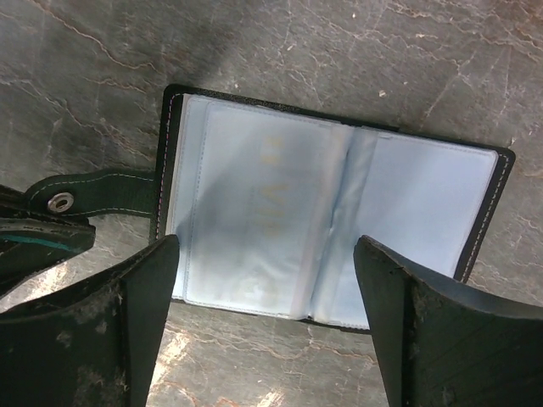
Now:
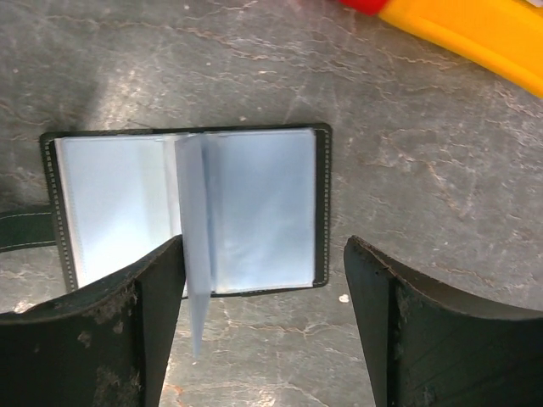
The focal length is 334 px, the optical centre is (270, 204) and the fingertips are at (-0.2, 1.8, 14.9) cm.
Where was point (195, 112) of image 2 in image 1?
[324, 77]
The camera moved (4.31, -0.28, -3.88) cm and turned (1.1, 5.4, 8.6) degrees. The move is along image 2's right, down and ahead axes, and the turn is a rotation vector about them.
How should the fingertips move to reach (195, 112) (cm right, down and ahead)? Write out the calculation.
Same point in image 1: (324, 77)
Lens distortion: small
With the camera's turn undone = (324, 77) rotated by (-1.1, -5.4, -8.6) degrees = (273, 81)
Parallax in x = 273 - 195 = 78 px
Pixels from centre = 273 - 270 = 3 px
Depth = (focal length × move right - pixels from centre × move ahead) / parallax = (334 × 4.31 - 3 × (-3.88)) / 78 = (1439.54 - (-11.64)) / 78 = 1451.18 / 78 = 18.6 cm
Right of the camera = (x - centre x) × depth / focal length = (195 - 270) × 18.6 / 334 = -4.2 cm
Down from the camera = (y - centre y) × depth / focal length = (112 - 204) × 18.6 / 334 = -5.1 cm
From the fingertips = (right, down, depth) - fingertips = (-4.2, -5.1, 18.6) - (-0.2, 1.8, 14.9) = (-4.0, -6.9, 3.7) cm
Is that point where the fingertips would close? no
